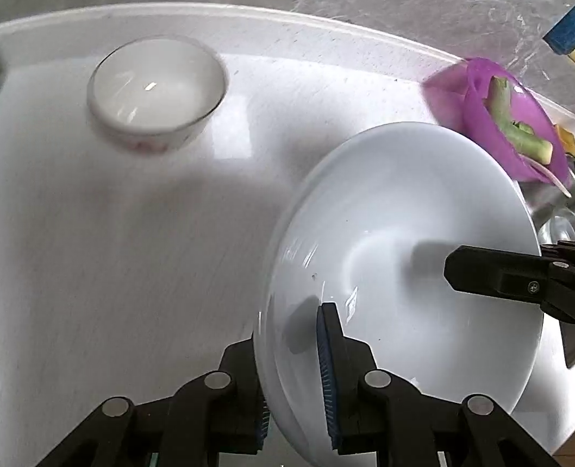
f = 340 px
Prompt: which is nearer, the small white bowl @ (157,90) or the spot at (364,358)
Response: the spot at (364,358)

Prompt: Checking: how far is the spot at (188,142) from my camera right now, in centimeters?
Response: 29.7cm

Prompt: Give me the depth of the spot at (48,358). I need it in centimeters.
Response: 19.8cm

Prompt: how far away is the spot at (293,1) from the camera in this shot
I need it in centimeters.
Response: 29.8cm

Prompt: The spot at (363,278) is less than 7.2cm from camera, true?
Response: no

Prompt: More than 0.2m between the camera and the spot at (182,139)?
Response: yes

